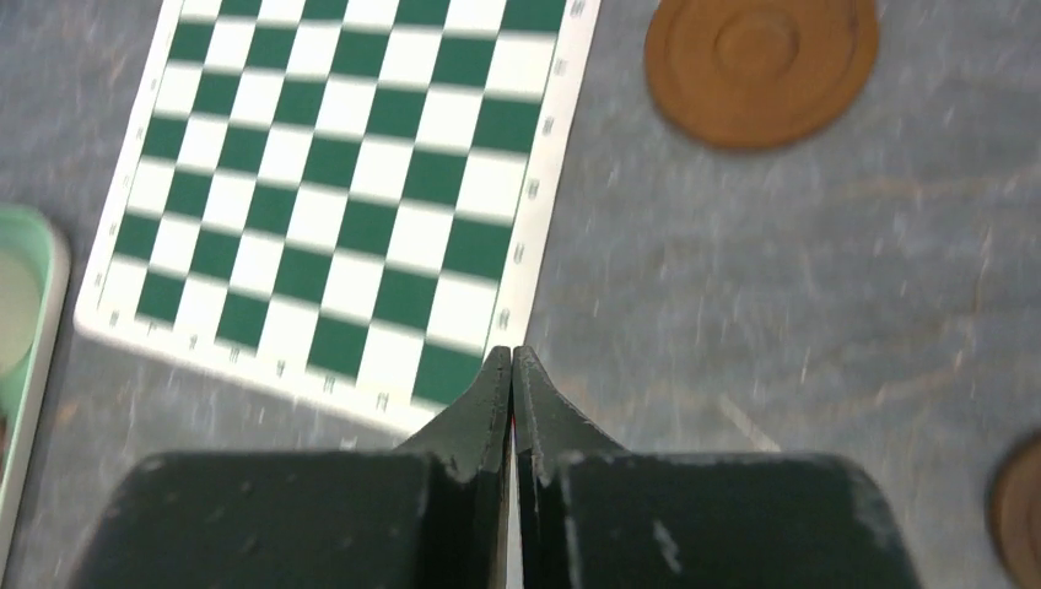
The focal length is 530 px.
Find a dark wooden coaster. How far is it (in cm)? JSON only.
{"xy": [756, 64], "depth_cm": 26.8}
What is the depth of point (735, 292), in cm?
26.2
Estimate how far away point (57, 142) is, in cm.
41.3
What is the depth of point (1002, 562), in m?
0.220
